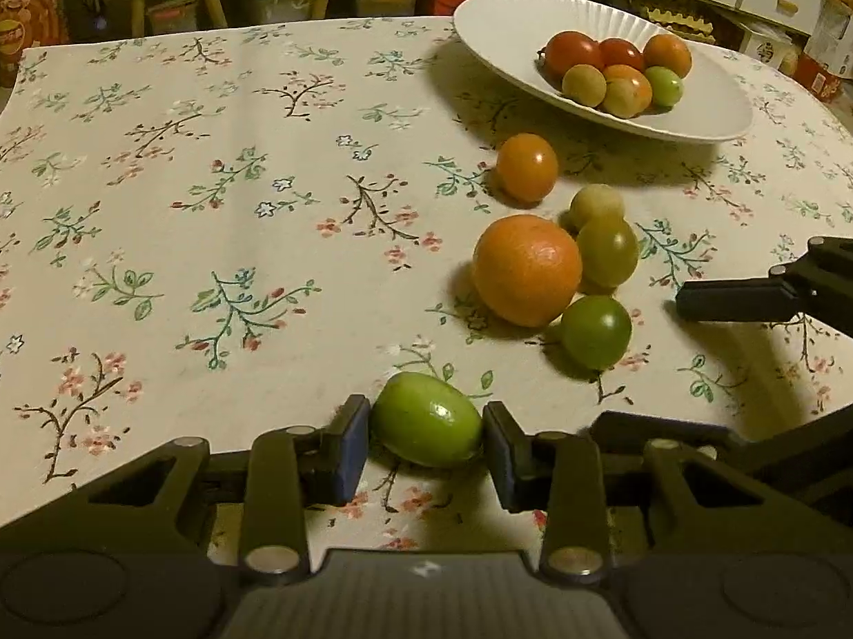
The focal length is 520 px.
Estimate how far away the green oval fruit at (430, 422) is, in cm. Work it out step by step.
Real span ≈ 2.6 cm
Endpoints: (405, 462), (453, 387)
Span in the image = √((453 - 405)² + (462 - 387)²) = 89 px
Depth = focal length · real span / span in the image = 520 · 2.6 / 89 = 15.2 cm
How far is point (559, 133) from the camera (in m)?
0.29
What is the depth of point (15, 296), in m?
0.17
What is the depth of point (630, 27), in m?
0.35
